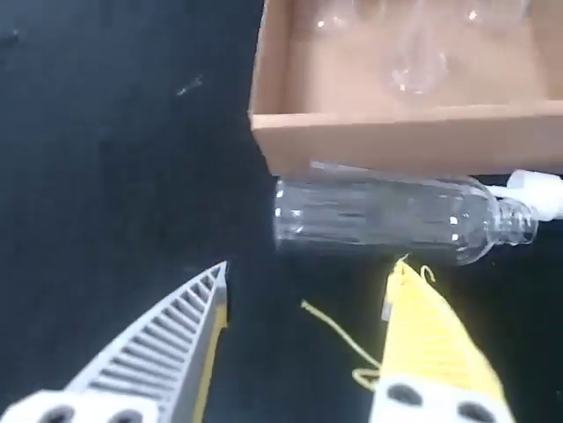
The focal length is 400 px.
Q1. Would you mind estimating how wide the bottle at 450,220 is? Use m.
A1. 0.038 m

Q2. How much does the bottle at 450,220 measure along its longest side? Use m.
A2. 0.124 m

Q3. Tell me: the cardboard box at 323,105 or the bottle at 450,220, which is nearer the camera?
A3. the bottle

